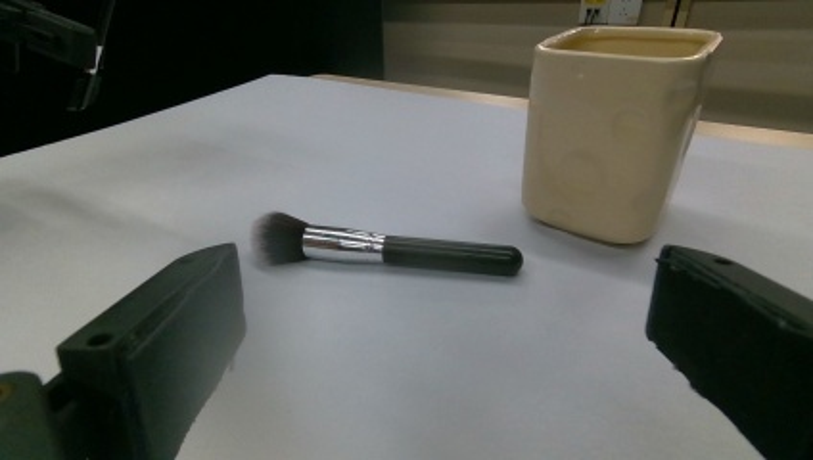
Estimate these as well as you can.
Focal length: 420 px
What's the grasp width for the cream cup? [inches] Leave out the unit.
3.3

Roughly how long would you say the cream cup is? [inches] Leave out the unit.
5.1

Estimate the camera's range to the makeup brush. [inches] Leave out the unit.
9.6

